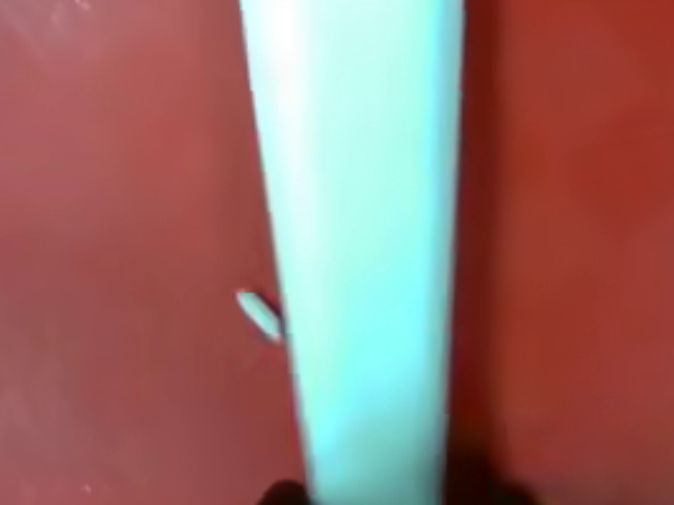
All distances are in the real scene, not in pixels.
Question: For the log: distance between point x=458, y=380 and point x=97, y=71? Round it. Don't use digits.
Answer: two inches

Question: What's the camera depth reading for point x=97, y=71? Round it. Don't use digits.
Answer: four inches

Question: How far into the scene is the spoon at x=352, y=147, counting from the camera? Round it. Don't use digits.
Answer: three inches

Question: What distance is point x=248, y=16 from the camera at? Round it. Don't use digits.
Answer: three inches

